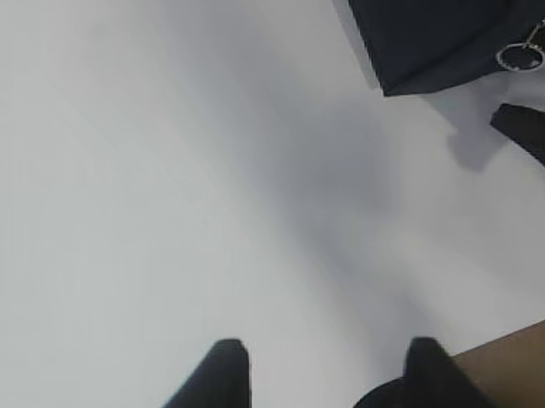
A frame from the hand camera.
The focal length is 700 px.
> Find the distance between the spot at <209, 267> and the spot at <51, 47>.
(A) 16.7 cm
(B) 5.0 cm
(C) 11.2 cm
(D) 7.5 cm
A
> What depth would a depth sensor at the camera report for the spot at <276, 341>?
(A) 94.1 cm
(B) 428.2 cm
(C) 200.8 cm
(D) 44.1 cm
D
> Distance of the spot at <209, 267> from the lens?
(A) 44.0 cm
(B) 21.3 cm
A
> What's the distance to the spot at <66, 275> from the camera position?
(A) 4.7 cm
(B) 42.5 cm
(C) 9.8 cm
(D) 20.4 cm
B
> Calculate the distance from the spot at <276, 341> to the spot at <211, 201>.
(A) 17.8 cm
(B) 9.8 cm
B
